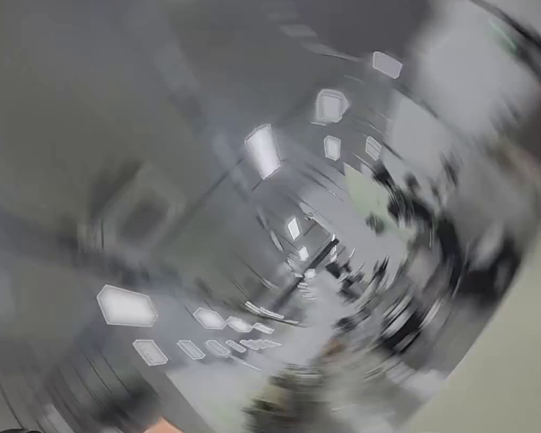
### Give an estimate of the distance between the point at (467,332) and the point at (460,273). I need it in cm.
Measured point to point, the point at (467,332) and the point at (460,273) are 49.9 centimetres apart.

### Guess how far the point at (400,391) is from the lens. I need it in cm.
Looking through the camera, the point at (400,391) is about 247.6 centimetres away.

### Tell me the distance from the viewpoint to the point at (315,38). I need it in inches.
The camera is separated from the point at (315,38) by 59.5 inches.

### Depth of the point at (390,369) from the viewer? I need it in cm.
From where the picture was taken, the point at (390,369) is about 347.6 centimetres away.

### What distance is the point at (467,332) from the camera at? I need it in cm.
Measured from the camera, the point at (467,332) is 209.8 centimetres away.

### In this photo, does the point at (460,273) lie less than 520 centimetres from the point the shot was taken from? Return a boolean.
true

